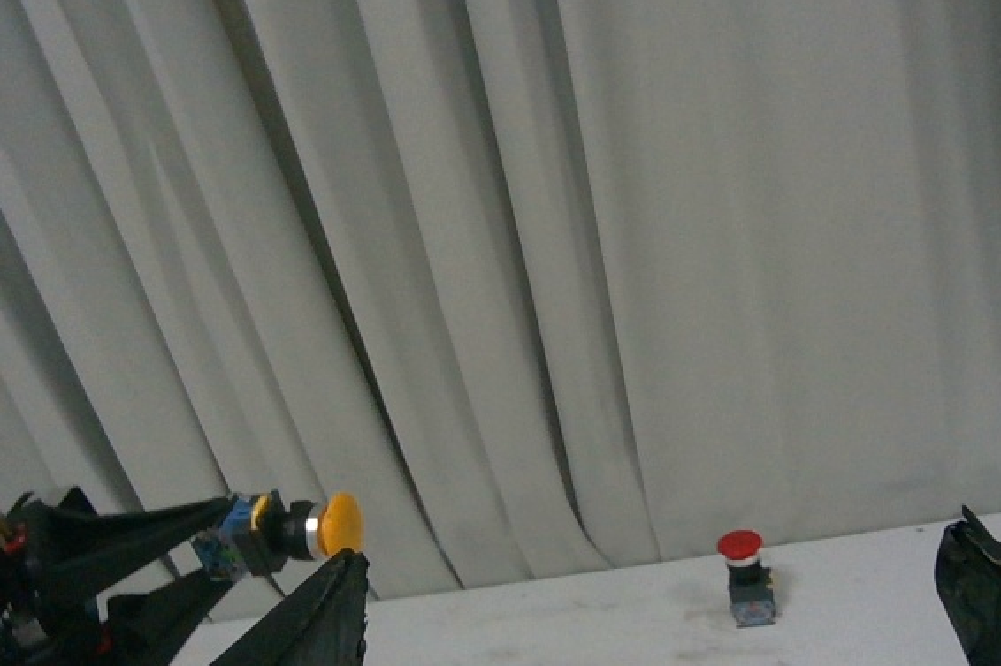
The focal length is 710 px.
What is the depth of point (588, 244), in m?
0.606
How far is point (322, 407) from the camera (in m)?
0.709
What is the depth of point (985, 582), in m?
0.089
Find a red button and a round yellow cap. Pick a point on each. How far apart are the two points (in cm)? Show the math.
Red button: at (736, 544), depth ≈ 58.0 cm
Round yellow cap: at (340, 525), depth ≈ 34.5 cm
Offset across the image ≈ 25.8 cm
Depth offset = 58.0 - 34.5 = 23.5 cm
Total distance = √(offset across the image² + depth offset²) = √(25.8² + 23.5²) = 34.9 cm
